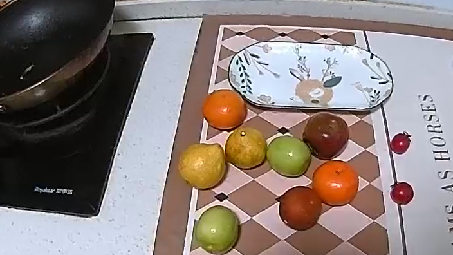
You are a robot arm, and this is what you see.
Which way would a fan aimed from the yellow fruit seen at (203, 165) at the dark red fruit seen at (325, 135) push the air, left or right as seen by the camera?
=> right
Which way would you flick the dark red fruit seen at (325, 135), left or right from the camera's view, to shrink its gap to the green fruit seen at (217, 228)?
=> left
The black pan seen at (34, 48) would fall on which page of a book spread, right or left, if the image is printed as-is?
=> left
